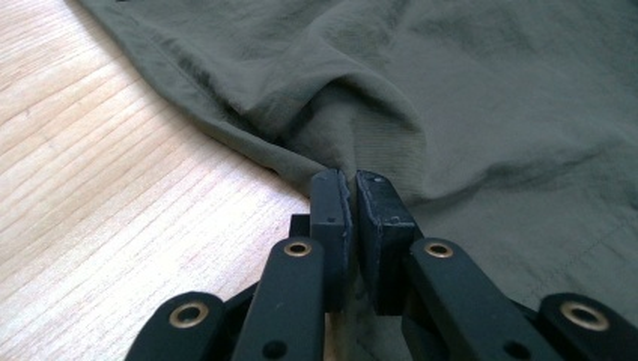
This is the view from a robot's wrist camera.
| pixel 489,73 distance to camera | 0.155 meters |
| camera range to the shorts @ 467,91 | 0.145 meters |
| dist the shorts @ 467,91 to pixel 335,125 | 0.073 meters |
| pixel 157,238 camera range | 0.107 meters |
